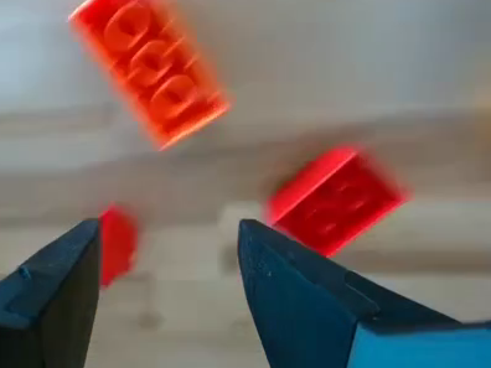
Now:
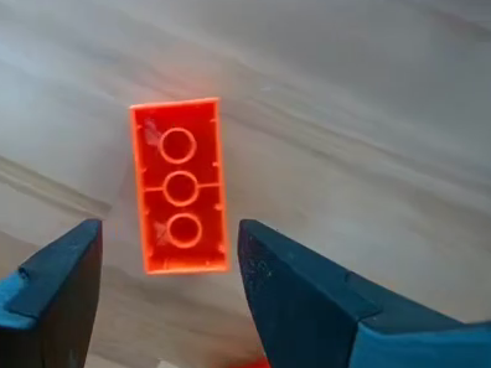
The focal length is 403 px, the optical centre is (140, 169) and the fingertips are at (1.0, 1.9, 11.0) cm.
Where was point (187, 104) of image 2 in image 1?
out of view
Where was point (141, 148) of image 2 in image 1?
[103, 44]
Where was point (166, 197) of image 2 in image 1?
[146, 73]
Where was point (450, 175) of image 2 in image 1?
out of view
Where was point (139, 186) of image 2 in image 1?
[120, 78]
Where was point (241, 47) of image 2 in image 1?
out of view
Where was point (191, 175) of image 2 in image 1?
[158, 41]
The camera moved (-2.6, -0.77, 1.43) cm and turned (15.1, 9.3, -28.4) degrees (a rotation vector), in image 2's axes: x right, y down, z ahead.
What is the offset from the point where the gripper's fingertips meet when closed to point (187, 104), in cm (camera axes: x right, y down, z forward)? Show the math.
In image 1: out of view, so can't triangulate
Depth by eye ≈ 14.7 cm
Right of the camera = (x - centre x) * depth / focal length = (187 - 140) * 14.7 / 403 = 1.7 cm
Down from the camera = (y - centre y) * depth / focal length = (104 - 169) * 14.7 / 403 = -2.4 cm
Offset = (right, down, depth) - fingertips = (1.7, -2.4, 14.7) - (1.0, 1.9, 11.0) = (0.7, -4.3, 3.7) cm
Between the fingers? no
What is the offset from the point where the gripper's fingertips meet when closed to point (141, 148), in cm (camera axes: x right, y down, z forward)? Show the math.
In image 1: (103, 44)
Lens distortion: small
Corrected for the turn = (103, 44) rotated by (-15.1, -9.3, 28.4) degrees = (79, 131)
Parallax in x = 79 - 141 = -62 px
Pixels from centre = 79 - 140 = -61 px
Depth = (focal length * move right - pixels from centre * move ahead) / parallax = (403 * (-2.6) - (-61) * 1.43) / (-62) = (-1047.8 - (-87.23)) / (-62) = -960.57 / (-62) = 15.5 cm
Right of the camera = (x - centre x) * depth / focal length = (141 - 140) * 15.5 / 403 = 0.0 cm
Down from the camera = (y - centre y) * depth / focal length = (148 - 169) * 15.5 / 403 = -0.8 cm
Offset = (right, down, depth) - fingertips = (0.0, -0.8, 15.5) - (1.0, 1.9, 11.0) = (-1.0, -2.7, 4.5) cm
Between the fingers? no
